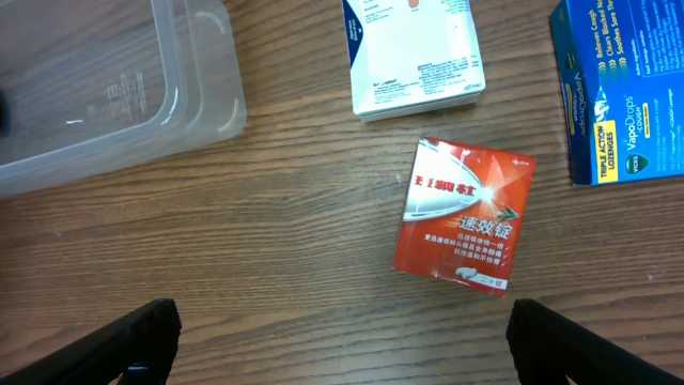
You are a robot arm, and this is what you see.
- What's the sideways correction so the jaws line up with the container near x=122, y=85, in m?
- I'd say 0.194 metres to the left.
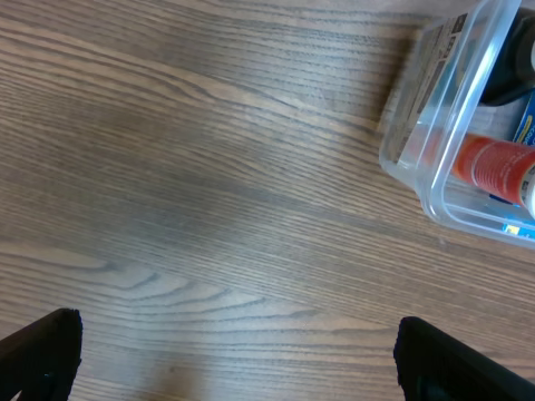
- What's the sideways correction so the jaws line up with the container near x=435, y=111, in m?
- I'd say 0.108 metres to the right.
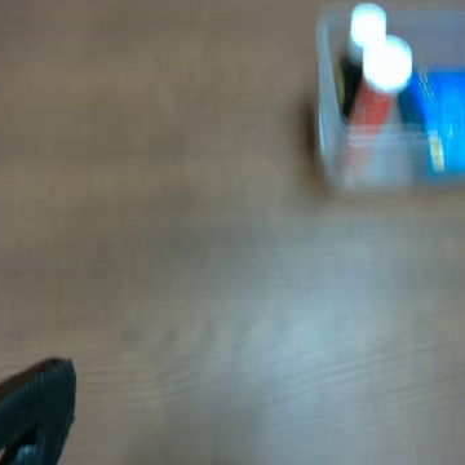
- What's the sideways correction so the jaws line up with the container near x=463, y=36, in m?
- I'd say 0.179 metres to the right.
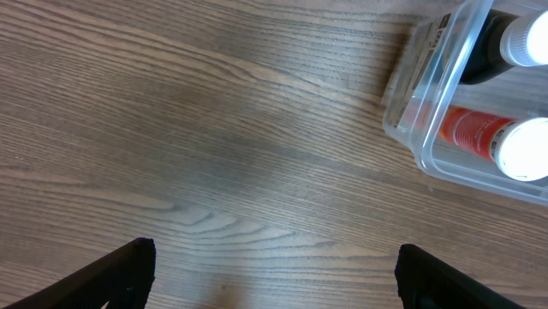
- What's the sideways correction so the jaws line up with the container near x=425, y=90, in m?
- I'd say 0.108 metres to the right.
